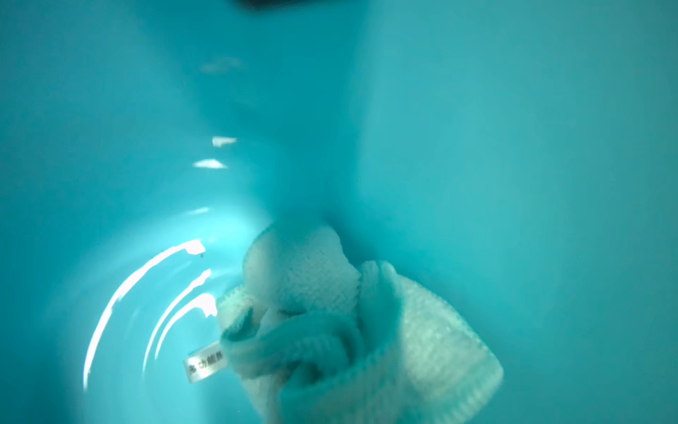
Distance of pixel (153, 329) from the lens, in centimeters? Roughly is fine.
roughly 10 centimeters
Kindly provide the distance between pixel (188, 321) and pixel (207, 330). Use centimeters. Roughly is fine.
roughly 1 centimeter
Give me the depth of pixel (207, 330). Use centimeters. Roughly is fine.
roughly 11 centimeters
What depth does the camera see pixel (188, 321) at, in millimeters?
roughly 107 millimeters
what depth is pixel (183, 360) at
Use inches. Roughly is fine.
roughly 4 inches
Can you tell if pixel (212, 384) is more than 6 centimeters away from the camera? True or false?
true
